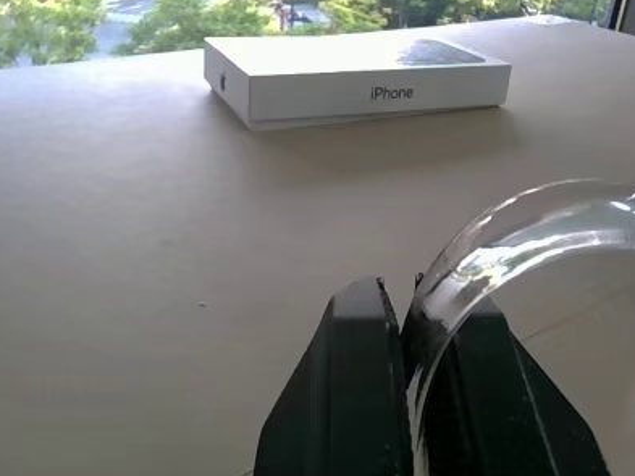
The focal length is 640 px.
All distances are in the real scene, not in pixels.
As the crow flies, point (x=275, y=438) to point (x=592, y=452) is 3.2 cm.
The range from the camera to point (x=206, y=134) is 33.2 cm.
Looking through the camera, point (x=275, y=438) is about 6.7 cm away.
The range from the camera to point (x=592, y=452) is 6.3 cm.
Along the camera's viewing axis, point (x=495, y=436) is 6.2 cm out.
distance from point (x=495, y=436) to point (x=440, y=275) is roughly 3.0 cm
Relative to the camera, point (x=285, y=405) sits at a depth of 7.0 cm.
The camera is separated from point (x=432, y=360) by 7.4 cm.
